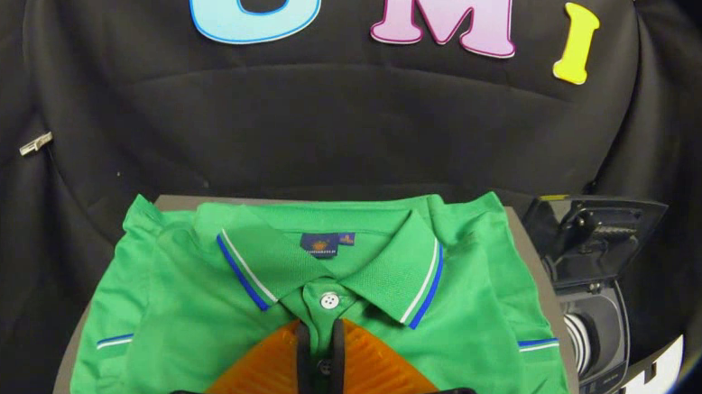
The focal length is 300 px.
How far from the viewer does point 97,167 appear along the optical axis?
62.6 cm

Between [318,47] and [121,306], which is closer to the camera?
[121,306]

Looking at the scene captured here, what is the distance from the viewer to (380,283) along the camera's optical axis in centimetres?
16.3

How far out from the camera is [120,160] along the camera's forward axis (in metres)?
0.651

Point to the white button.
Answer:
(329,300)

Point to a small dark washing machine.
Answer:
[598,319]

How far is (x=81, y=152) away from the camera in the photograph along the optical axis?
566 millimetres

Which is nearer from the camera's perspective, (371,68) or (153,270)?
(153,270)

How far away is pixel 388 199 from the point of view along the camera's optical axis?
82.1 centimetres

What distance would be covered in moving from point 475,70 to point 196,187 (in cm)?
80.8

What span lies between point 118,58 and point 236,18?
310 mm

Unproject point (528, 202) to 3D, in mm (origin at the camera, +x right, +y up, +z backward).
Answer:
(592, -16, -860)

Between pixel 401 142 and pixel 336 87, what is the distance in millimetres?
225

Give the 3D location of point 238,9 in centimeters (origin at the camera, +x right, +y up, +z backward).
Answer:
(-21.4, 44.0, -44.9)

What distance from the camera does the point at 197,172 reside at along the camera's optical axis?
0.716 m

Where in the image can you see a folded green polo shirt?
[174, 319]

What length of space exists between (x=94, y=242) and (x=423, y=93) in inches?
45.05

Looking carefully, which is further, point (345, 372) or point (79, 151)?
point (79, 151)

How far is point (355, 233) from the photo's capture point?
21.7 cm

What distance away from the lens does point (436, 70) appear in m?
0.598
